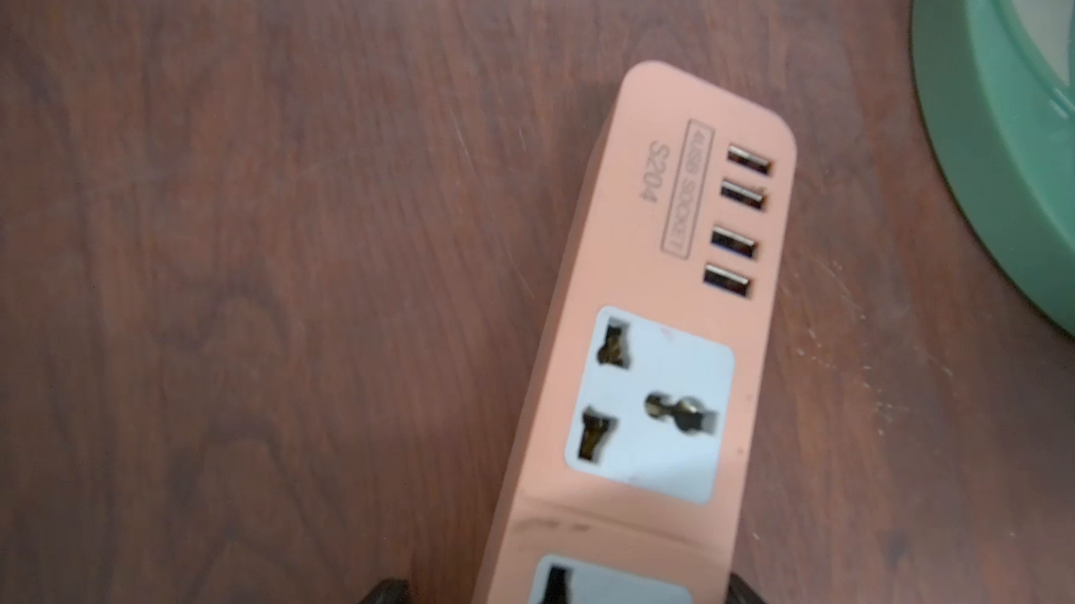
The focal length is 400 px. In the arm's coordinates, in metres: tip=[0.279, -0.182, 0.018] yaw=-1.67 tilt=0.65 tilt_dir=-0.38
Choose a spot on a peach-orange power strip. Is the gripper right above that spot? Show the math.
Peach-orange power strip: at (667, 377)
Where the gripper would land: (564, 585)
Error right in the picture ≈ 0.019 m
Error up in the picture ≈ 0.045 m
Picture right, in the arm's axes = (cos(yaw), sin(yaw)) = (cos(-1.67), sin(-1.67)) = (-0.099, -0.995)
Picture up, in the arm's axes = (-sin(yaw), cos(yaw)) = (0.995, -0.099)
Move = error right * picture right + error up * picture up = 0.019 * (-0.099, -0.995) + 0.045 * (0.995, -0.099) = (0.043, -0.023) m
Goal = tip + move = (0.279, -0.182) + (0.043, -0.023) = (0.322, -0.205) m
Length of the move = sqrt(0.043^2 + (-0.023)^2) = 0.049 m
Lined up (within 0.02 m)? 0.049 >= 0.02, so no
